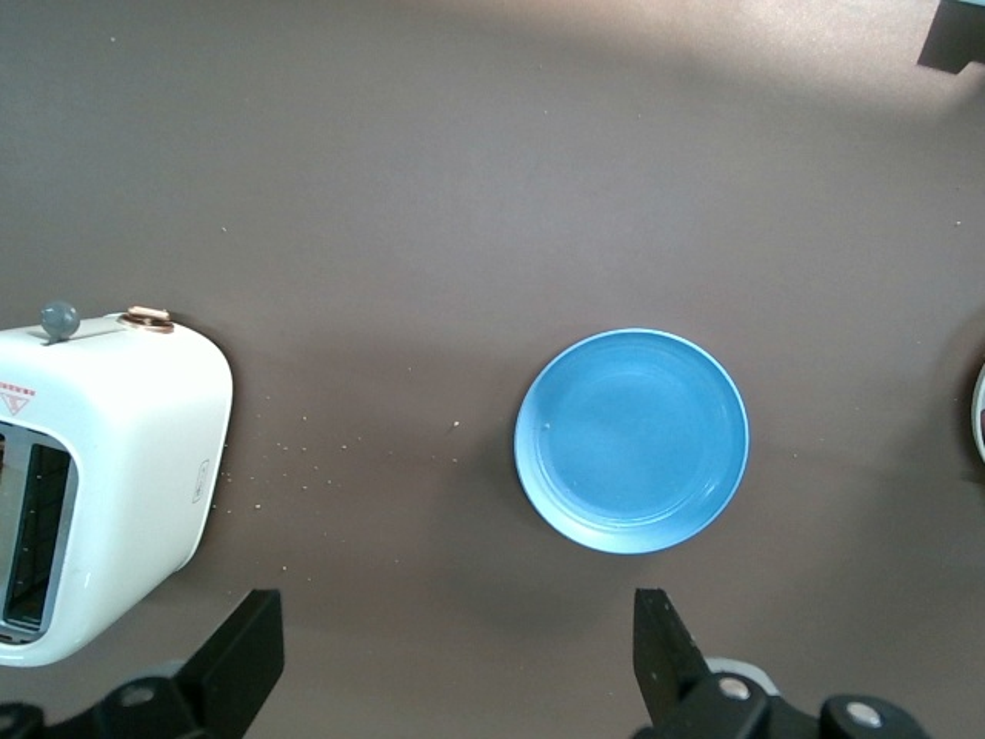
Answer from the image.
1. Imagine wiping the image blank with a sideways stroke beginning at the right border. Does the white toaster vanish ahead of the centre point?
no
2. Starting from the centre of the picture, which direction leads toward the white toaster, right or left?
left
